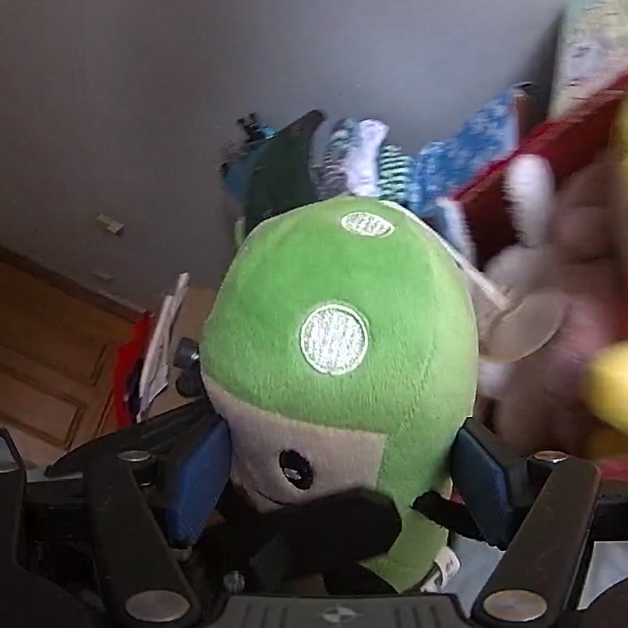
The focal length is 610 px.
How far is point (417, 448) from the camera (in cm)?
12.6
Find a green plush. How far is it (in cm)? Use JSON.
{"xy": [339, 340], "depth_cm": 12.7}
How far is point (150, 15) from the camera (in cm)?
102.6
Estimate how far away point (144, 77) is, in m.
1.236
